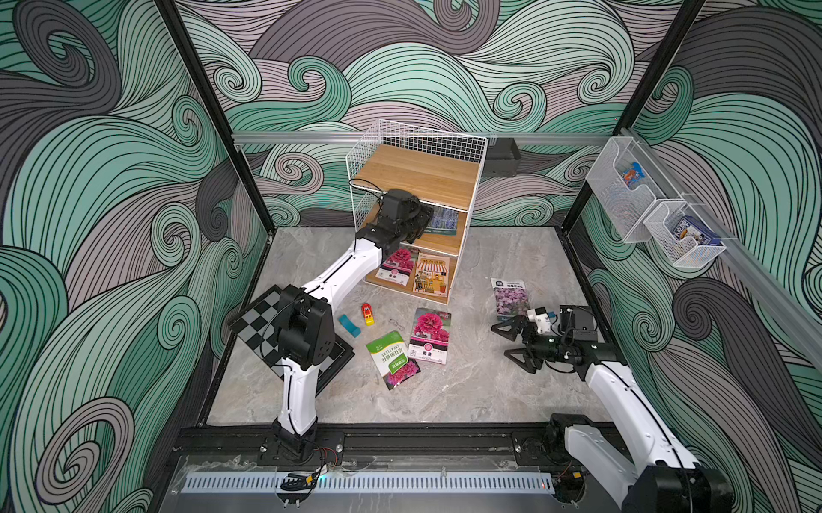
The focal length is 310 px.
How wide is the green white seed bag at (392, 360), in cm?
10.5
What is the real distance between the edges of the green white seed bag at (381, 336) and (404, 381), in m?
0.145
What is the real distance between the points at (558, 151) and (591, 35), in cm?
33.1
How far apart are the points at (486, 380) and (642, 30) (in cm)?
97.4
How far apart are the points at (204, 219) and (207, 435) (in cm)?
56.8
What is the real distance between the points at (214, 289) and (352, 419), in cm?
54.9
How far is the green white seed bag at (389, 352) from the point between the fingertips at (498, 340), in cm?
31.1
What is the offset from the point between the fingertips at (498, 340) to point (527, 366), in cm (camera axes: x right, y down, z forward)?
5.1, 4.5, -5.8
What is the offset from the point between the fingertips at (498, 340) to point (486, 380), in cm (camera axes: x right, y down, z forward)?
-1.7, 12.7, 5.6
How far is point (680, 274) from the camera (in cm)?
77.0
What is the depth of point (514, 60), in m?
0.831
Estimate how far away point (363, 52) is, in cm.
81.5
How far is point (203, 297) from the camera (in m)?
0.869
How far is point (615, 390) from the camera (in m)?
0.510
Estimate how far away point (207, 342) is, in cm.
88.7
